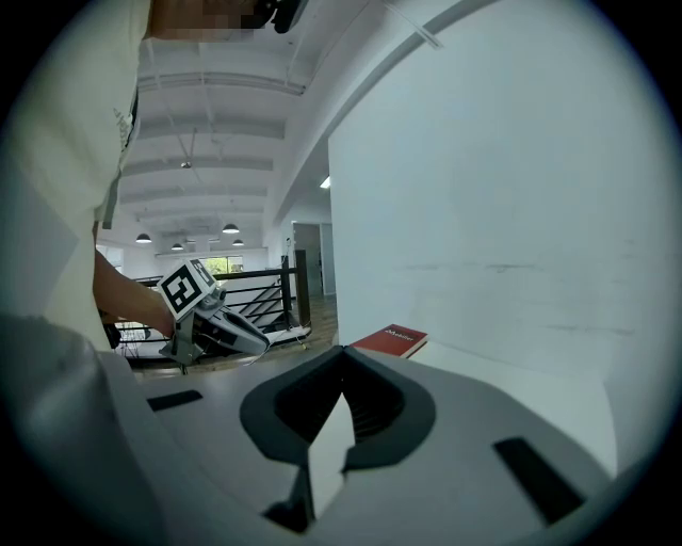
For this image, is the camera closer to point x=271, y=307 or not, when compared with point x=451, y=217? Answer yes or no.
no
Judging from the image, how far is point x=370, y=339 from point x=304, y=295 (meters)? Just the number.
1.90
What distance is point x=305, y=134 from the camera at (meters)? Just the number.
1.36
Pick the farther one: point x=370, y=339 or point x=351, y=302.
point x=351, y=302
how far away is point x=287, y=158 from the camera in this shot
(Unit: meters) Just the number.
2.08
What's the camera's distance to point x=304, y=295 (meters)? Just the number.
2.34
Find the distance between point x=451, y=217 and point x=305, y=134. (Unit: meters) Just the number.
1.71
